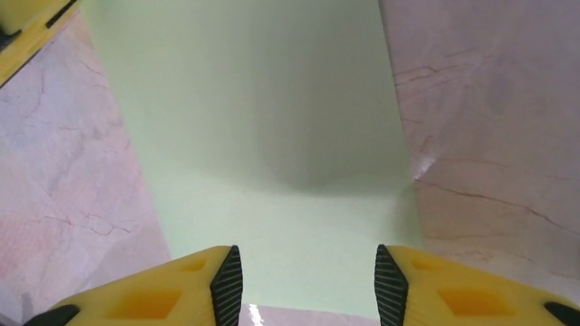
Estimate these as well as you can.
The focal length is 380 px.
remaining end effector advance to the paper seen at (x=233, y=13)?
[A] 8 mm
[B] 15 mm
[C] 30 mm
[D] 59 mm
C
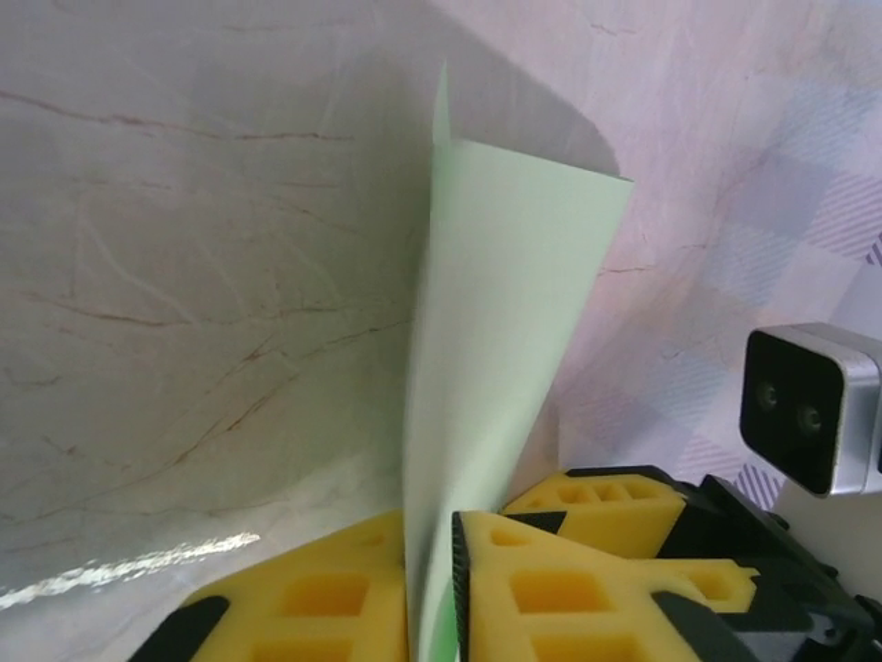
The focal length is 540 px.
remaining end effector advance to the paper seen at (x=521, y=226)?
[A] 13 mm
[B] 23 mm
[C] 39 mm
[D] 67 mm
C
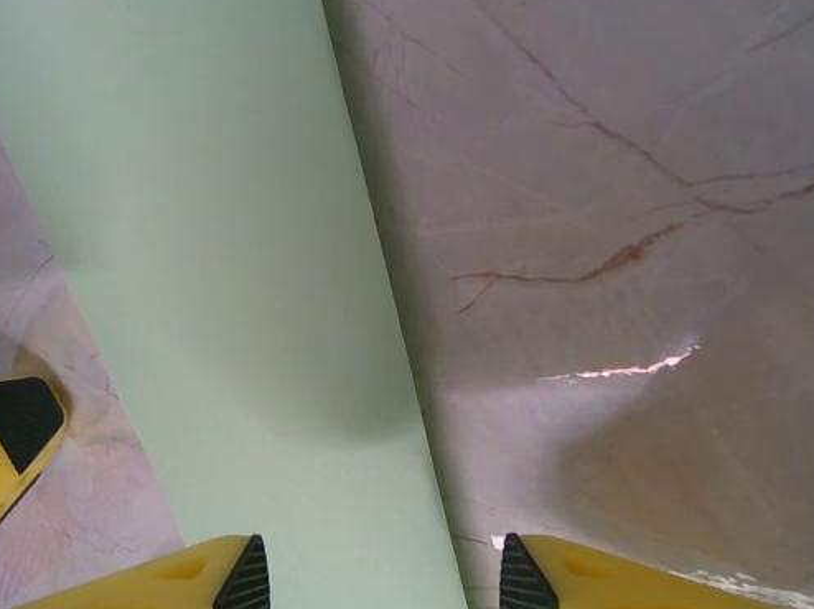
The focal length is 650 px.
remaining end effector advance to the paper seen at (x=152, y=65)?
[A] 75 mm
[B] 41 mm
B
